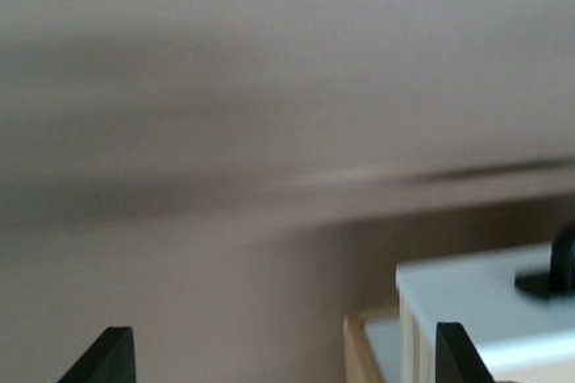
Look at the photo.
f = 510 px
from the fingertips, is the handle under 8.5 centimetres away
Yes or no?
No
